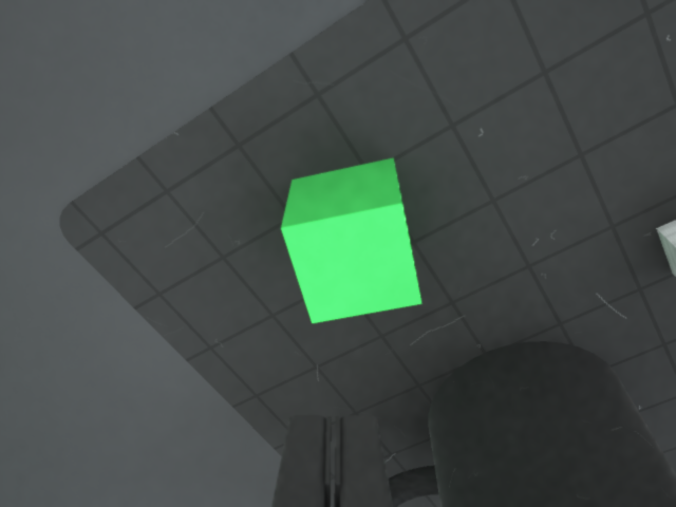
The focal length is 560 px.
### how far left right up down to get on the cube @ column 351, row 242
I need it in cm. Format: JSON Use signs: + is right and down.
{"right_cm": 0.4, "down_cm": -2.0}

### What three-part shift, in the hand's frame, reaches the spot at column 520, row 498 in cm? Format: JSON Positive means right and down and forward.
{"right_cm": 5.0, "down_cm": 4.2, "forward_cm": 2.0}

### Compute the distance along the gripper's forward axis from the finger tips to the cube @ column 351, row 242. I need it in cm. Format: JSON
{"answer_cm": 4.9}

### need to line the fingers up with the spot at column 657, row 203, which way, left or right? Format: JSON
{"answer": "right"}

### How far does the arm still need to advance before the fingertips are even with the spot at column 657, row 203 in cm? Format: JSON
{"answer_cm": 7.7}

